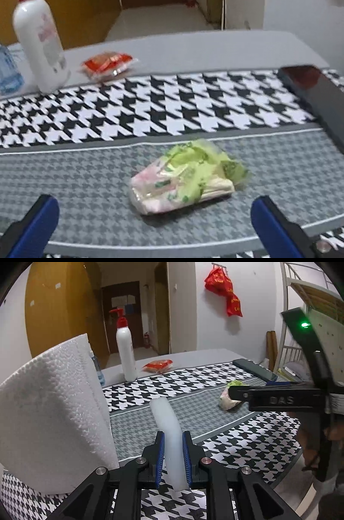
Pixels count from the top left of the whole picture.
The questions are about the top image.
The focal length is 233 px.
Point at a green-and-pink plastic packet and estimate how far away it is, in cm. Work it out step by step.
Position in the image: (184, 177)
Edge pixels: (131, 190), (237, 160)
Apparent span = sqrt((237 - 131)**2 + (190 - 160)**2) = 110 px
Actual span ~ 8.4 cm
Depth = focal length * actual span / apparent span = 233 * 8.4 / 110 = 17.8 cm
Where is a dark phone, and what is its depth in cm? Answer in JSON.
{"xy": [327, 107], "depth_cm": 21.9}
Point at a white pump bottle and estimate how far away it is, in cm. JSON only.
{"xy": [37, 50], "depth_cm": 28.3}
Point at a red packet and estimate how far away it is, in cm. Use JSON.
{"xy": [108, 62], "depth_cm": 32.6}
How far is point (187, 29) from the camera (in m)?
2.474
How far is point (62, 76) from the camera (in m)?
0.339
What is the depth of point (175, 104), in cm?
27.2
